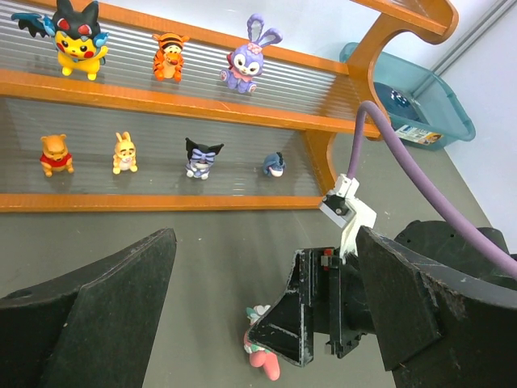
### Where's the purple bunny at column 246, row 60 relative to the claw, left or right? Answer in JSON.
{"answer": "left"}

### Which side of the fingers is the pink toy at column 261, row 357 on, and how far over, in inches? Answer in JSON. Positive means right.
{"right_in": -0.1}

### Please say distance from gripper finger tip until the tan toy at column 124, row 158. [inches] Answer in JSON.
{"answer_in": 11.9}

